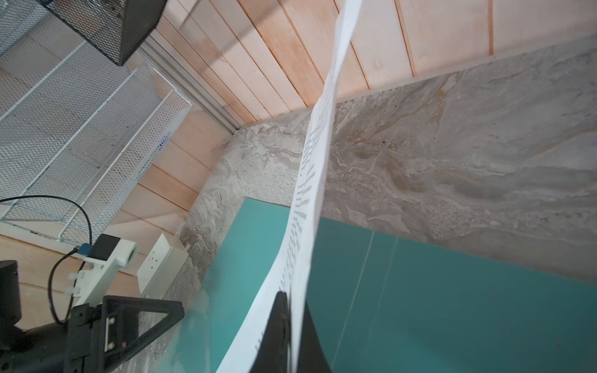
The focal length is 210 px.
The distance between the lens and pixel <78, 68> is 42.4 cm.
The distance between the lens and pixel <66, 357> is 19.8 cm.
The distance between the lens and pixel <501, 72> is 19.6 cm.
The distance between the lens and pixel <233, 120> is 62.6 cm.
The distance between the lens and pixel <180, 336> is 29.7 cm.
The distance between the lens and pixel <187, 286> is 35.0 cm.
